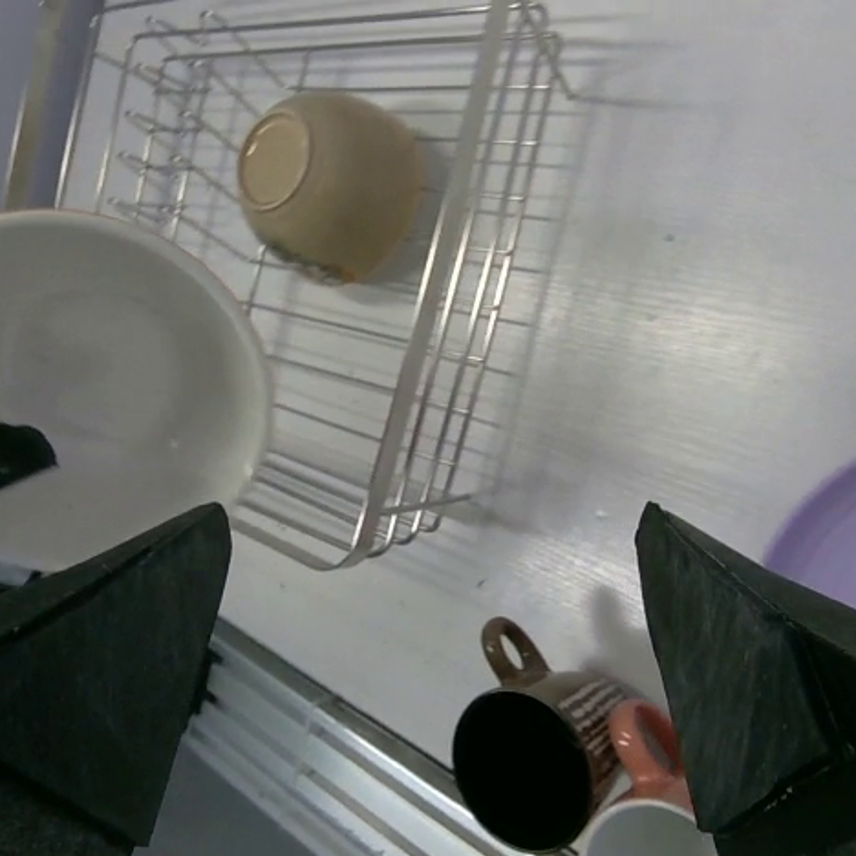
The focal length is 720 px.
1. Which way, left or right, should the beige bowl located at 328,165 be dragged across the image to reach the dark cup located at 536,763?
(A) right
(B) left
(A)
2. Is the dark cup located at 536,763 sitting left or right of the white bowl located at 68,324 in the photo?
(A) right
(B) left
(A)
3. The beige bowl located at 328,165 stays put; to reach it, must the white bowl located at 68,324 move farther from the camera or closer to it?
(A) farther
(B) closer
(A)
